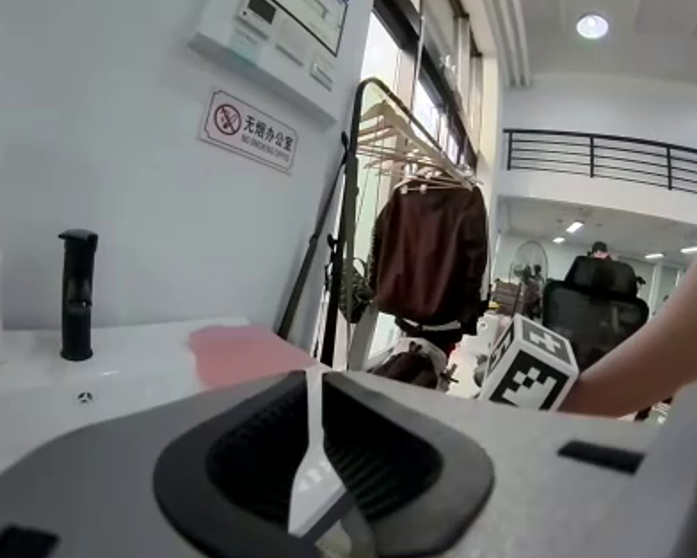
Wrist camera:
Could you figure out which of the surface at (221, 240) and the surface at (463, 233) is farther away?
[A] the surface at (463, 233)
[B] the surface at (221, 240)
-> [A]
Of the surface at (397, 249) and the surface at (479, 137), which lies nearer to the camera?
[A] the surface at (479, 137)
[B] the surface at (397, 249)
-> [B]
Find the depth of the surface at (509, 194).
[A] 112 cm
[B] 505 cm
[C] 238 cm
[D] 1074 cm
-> [B]
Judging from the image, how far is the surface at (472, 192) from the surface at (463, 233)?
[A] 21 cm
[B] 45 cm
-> [A]
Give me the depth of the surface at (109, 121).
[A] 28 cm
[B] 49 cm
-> [A]
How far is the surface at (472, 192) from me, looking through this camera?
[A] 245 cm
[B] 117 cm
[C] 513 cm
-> [B]
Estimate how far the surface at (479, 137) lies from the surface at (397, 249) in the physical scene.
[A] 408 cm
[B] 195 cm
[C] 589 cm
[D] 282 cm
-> [A]
